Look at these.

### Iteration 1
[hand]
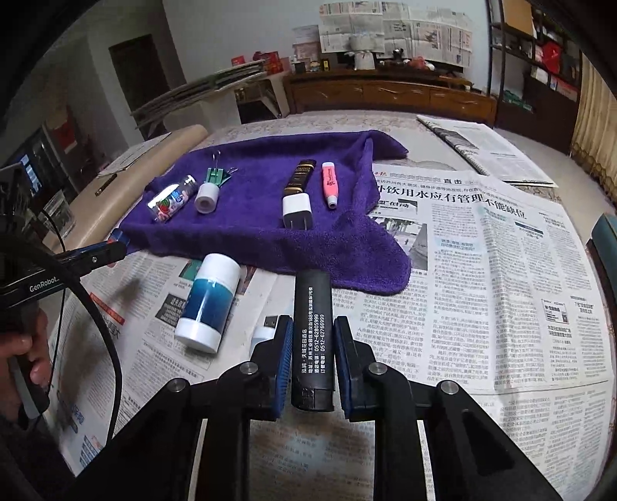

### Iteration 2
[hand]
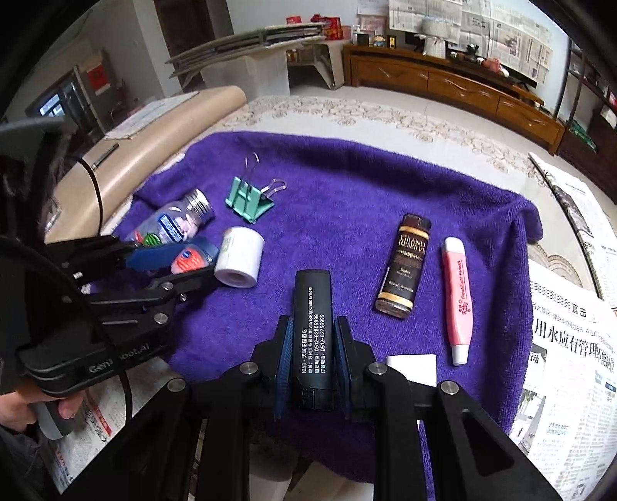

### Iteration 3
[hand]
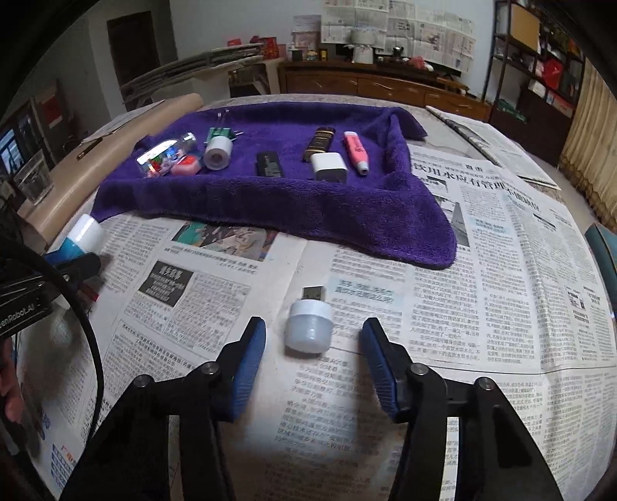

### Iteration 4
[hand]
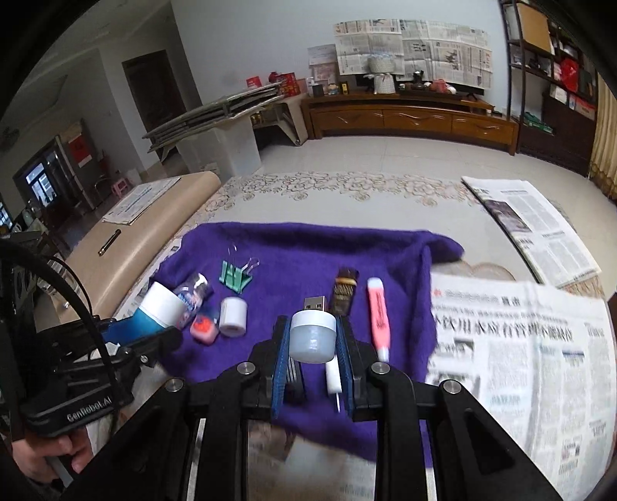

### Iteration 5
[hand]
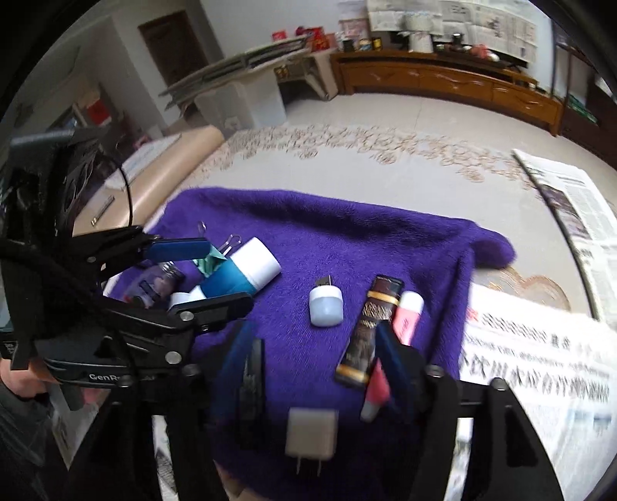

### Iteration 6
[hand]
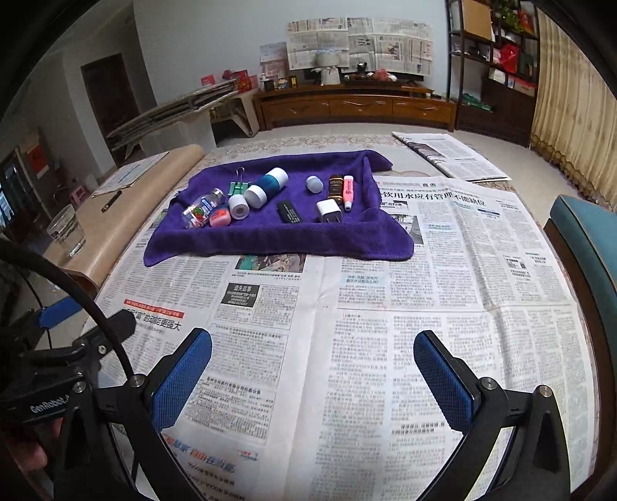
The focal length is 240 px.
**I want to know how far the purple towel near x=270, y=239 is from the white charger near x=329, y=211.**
0.082 m.

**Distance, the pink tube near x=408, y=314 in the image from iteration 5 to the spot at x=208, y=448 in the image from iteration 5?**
0.134 m.

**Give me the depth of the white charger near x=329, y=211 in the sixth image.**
0.297 m.

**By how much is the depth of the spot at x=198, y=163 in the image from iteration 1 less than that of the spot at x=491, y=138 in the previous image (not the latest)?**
0.551 m.

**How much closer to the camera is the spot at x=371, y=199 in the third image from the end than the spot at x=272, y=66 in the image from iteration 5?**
0.652 m.

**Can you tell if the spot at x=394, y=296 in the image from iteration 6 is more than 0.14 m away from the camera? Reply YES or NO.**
YES.

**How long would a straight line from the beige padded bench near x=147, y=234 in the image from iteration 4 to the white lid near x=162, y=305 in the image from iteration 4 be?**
0.330 m.

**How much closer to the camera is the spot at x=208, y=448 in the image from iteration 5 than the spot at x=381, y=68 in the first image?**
1.302 m.

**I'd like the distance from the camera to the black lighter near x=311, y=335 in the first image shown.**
0.105 m.

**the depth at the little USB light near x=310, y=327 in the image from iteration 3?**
0.108 m.

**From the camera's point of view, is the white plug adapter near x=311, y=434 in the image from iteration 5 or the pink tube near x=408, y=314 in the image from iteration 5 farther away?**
The pink tube.

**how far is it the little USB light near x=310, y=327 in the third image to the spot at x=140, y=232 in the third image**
0.189 m.

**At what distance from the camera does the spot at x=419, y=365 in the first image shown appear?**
0.139 m.

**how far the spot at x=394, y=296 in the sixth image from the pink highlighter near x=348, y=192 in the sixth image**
0.179 m.

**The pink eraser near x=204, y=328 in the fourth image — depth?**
0.230 m.

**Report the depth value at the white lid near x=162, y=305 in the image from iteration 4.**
0.148 m.

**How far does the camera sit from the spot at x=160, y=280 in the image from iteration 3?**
0.150 m.

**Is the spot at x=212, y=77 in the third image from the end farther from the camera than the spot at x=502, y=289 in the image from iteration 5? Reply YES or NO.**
YES.

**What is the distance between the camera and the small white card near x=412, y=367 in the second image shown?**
0.097 m.

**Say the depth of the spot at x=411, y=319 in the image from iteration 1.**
0.162 m.

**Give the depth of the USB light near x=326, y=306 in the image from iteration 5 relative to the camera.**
0.153 m.

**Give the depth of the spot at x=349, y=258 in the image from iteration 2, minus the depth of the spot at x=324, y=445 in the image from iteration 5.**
0.063 m.

